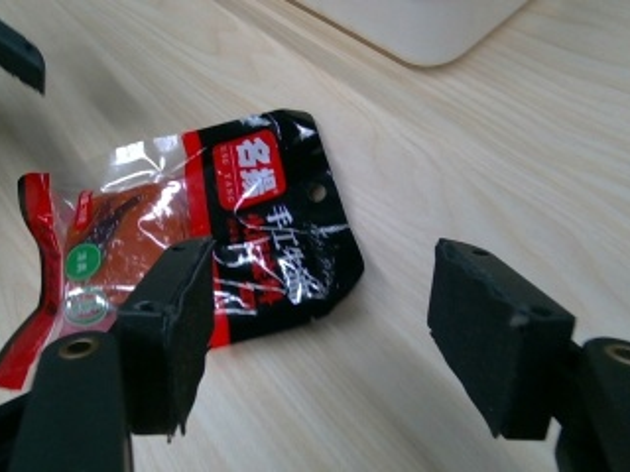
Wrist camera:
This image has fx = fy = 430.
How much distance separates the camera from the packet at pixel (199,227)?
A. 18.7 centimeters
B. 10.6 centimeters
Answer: A.
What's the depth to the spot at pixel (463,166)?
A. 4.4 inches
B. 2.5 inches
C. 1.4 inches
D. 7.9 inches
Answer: D.
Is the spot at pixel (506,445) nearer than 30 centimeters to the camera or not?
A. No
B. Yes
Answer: B.
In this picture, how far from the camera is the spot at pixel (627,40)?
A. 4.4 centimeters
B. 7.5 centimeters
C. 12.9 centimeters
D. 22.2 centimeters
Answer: D.
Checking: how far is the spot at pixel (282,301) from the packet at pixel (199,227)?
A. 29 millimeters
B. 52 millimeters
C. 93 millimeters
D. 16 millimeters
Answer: B.
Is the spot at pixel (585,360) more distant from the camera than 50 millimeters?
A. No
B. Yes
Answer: B.
